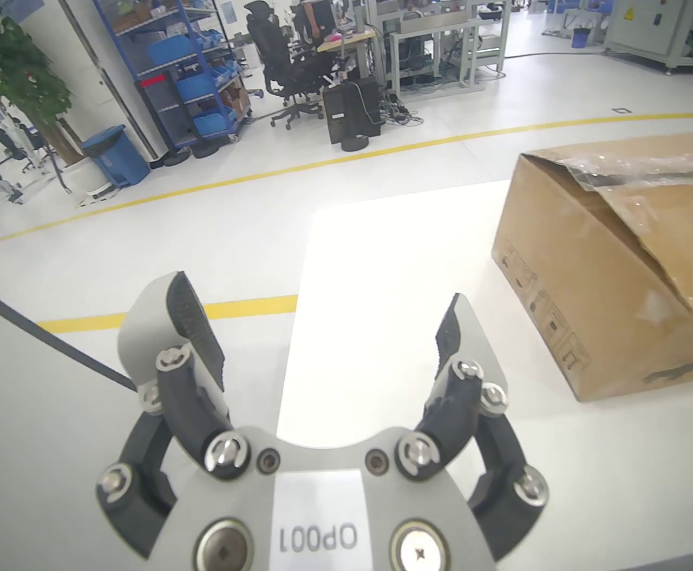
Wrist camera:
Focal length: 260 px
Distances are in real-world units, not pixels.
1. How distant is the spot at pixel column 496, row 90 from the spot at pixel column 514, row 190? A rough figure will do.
332 centimetres
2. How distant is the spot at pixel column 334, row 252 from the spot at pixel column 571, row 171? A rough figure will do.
35 centimetres
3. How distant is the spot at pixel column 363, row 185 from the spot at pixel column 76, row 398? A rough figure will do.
180 centimetres
